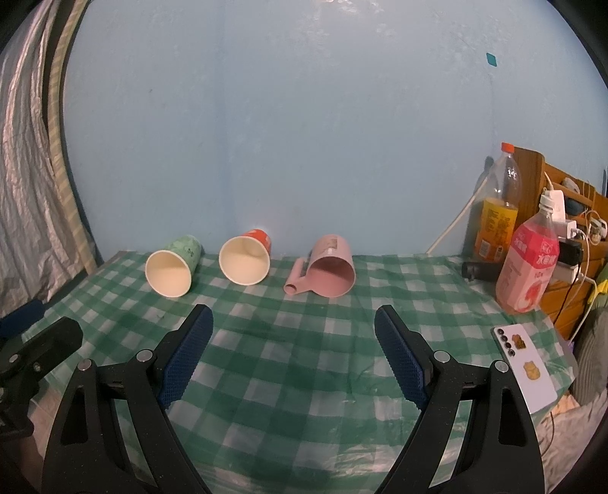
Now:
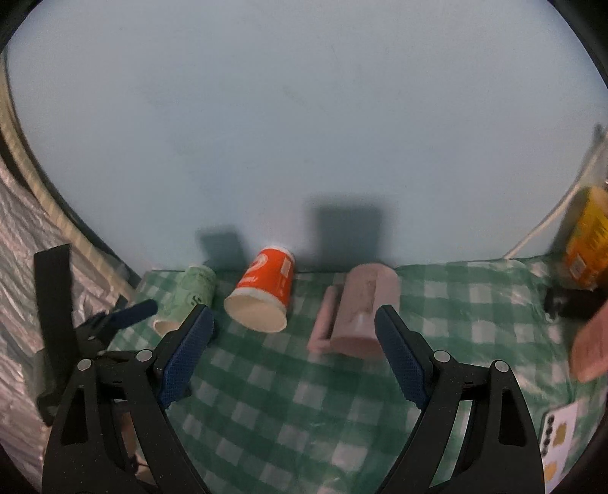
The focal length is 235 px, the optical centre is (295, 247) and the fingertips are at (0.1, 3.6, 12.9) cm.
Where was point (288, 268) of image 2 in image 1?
[268, 243]
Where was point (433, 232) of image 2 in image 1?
[372, 228]
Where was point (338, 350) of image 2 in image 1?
[308, 289]
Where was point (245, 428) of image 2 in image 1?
[226, 351]
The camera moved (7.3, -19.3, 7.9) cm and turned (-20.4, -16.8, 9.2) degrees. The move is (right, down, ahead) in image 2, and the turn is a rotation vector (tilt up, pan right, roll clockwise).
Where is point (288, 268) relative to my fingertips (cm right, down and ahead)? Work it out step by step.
Same point in image 1: (268, 243)
Lens distortion: small
Corrected for the turn = (268, 243) rotated by (20.4, 16.8, -9.2) degrees = (331, 153)
Shift in y = 153 - 268 = -115 px
Pixels from centre = 153 - 247 = -94 px
Depth = (focal length × move down - pixels from centre × move ahead) / shift = (235 × (-19.3) - (-94) × 7.9) / (-115) = (-4535.5 - (-742.6)) / (-115) = -3792.9 / (-115) = 33.0 cm
Right of the camera = (x - centre x) × depth / focal length = (288 - 295) × 33.0 / 235 = -1.0 cm
Down from the camera = (y - centre y) × depth / focal length = (268 - 247) × 33.0 / 235 = 2.9 cm
Offset = (right, down, depth) - fingertips = (-1.0, 2.9, 33.0) - (0.1, 3.6, 12.9) = (-1.1, -0.7, 20.1) cm
Between the fingers? no
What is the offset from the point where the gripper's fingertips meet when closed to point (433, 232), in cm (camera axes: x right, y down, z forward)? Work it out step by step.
Same point in image 1: (372, 228)
Lens distortion: large, but it has little effect on this depth
Corrected for the turn = (372, 228) rotated by (20.4, 16.8, -9.2) degrees = (462, 102)
Shift in y = 102 - 232 = -130 px
Pixels from centre = 102 - 247 = -145 px
Depth = (focal length × move down - pixels from centre × move ahead) / shift = (235 × (-19.3) - (-145) × 7.9) / (-130) = (-4535.5 - (-1145.5)) / (-130) = -3390 / (-130) = 26.1 cm
Right of the camera ≈ 17.4 cm
Down from the camera ≈ -1.9 cm
Offset = (right, down, depth) - fingertips = (17.4, -1.9, 26.1) - (0.1, 3.6, 12.9) = (17.3, -5.5, 13.2) cm
Between the fingers? no
